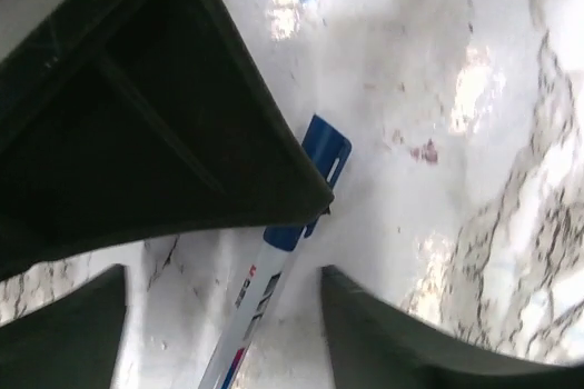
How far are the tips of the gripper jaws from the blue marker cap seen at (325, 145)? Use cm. 5.5 centimetres
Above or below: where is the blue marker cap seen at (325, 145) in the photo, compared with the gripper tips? above
